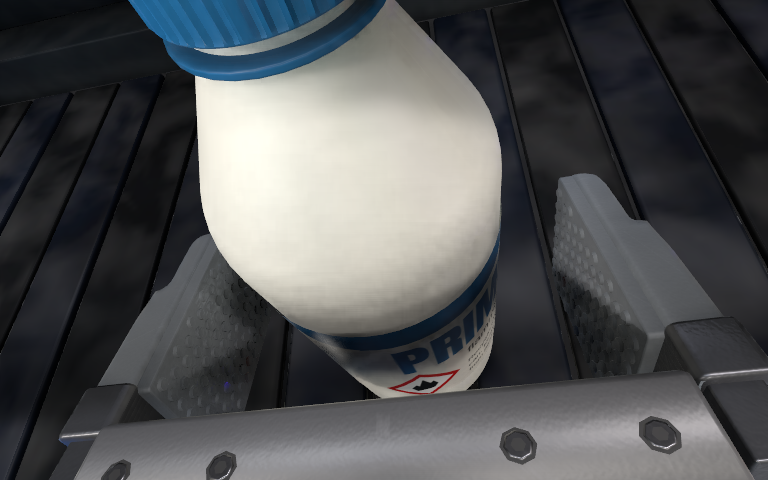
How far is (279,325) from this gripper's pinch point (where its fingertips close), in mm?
123

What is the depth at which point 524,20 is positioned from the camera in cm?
31.6

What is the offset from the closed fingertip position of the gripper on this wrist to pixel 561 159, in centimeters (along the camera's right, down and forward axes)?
(10.0, -5.1, 11.6)

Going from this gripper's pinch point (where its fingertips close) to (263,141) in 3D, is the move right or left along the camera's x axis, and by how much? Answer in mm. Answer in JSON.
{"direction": "left", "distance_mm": 22}

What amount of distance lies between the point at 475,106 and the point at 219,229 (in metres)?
0.058

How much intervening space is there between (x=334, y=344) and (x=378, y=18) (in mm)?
77

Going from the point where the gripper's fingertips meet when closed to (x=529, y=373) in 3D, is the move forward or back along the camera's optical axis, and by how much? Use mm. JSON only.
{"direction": "forward", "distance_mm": 61}

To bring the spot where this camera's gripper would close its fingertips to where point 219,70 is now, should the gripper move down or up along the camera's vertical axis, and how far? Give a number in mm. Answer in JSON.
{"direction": "up", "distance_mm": 28}

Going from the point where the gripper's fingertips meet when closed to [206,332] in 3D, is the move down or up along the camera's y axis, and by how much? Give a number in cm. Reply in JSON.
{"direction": "down", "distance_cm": 1.9}

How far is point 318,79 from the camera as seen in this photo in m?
0.062

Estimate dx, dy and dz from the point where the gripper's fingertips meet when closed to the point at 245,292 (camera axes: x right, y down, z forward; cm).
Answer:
(-4.6, 1.2, 0.0)

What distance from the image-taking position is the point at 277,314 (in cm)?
23.4

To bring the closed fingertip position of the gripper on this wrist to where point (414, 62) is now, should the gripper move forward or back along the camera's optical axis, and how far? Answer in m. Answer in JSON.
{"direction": "back", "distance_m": 0.060}

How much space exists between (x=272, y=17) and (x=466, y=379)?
155mm

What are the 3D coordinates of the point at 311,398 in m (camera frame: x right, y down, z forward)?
(-0.035, 0.077, 0.206)

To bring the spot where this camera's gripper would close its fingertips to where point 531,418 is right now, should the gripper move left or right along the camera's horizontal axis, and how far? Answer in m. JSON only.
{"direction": "right", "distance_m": 0.017}

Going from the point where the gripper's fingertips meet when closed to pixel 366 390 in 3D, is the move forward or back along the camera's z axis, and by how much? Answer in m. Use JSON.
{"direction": "forward", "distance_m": 0.074}

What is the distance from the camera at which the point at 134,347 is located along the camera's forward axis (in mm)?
95

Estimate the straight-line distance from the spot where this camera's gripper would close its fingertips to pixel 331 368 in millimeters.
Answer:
104

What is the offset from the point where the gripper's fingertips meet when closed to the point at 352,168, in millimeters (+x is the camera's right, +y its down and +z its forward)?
(-8, -16, -62)
